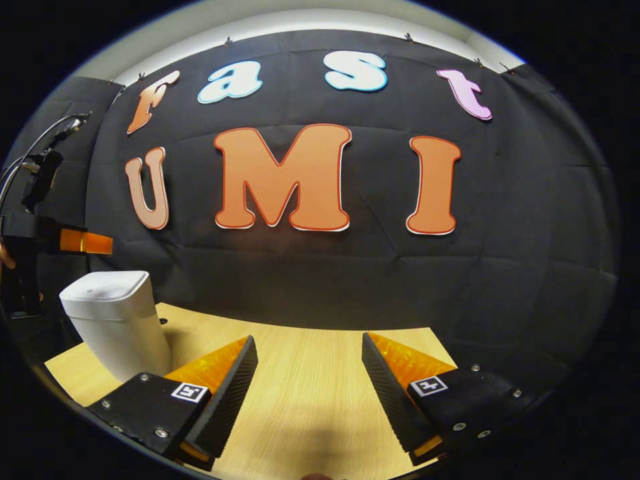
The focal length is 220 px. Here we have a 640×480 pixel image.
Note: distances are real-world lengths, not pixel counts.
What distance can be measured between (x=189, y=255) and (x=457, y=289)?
2.870ft

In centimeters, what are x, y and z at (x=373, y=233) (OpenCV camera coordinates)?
(13.8, -2.1, 54.1)

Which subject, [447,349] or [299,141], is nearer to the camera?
[299,141]

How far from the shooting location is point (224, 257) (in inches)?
22.84

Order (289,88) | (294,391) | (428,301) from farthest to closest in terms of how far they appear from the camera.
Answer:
(428,301), (289,88), (294,391)

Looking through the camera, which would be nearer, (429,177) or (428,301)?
(429,177)

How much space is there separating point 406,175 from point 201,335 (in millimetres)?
796

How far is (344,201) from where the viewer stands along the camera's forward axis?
52.1cm

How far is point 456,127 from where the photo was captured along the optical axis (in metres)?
0.458

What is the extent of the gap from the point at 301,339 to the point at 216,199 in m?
0.533

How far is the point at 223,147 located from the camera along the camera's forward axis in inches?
19.35

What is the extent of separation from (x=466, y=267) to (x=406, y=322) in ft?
0.931

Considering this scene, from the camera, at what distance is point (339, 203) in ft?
1.699

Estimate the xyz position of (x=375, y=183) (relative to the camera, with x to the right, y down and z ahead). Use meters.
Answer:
(0.142, -0.162, 0.508)

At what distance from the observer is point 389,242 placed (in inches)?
21.53

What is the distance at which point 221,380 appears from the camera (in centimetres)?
7.8

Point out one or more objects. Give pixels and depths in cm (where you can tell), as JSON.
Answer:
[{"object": "wooden table", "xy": [301, 401], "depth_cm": 34.0}, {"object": "white desktop bin", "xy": [117, 323]}]

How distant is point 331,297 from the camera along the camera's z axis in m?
0.603
